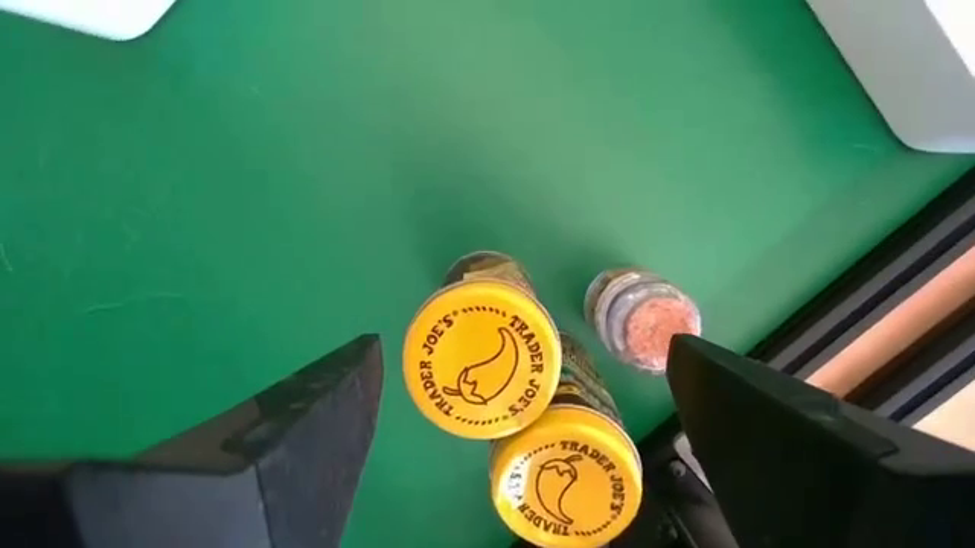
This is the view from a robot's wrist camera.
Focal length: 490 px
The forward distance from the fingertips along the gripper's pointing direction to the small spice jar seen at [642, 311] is 8.5 centimetres.
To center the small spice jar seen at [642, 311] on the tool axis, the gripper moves 5.2 centimetres right and 3.0 centimetres down.
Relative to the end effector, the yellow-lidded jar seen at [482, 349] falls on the left.
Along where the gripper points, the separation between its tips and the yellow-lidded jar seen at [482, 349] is 2.5 centimetres.
